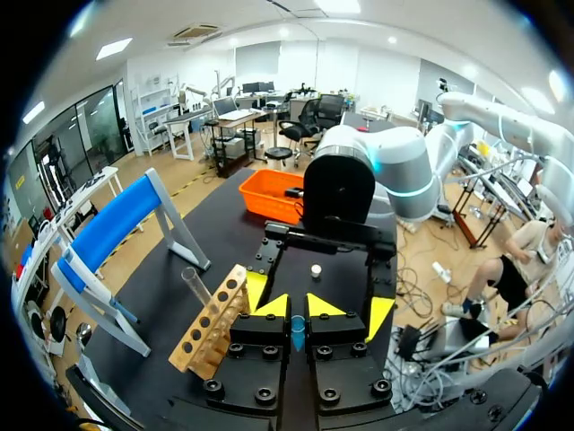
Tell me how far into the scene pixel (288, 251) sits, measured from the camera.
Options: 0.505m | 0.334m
0.505m

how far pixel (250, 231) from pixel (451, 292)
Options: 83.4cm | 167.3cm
167.3cm

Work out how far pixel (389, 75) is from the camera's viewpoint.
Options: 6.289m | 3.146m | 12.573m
3.146m

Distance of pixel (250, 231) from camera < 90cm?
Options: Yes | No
Yes

